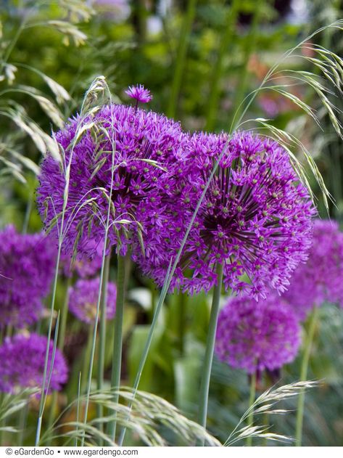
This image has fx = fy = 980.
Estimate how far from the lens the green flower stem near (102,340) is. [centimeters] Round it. 73 centimeters
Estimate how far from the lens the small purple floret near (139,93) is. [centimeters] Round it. 63 centimeters
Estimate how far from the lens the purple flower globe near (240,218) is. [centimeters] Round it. 63 centimeters
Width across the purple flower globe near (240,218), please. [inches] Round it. 4 inches
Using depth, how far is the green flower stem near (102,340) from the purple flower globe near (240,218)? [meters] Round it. 0.16 meters
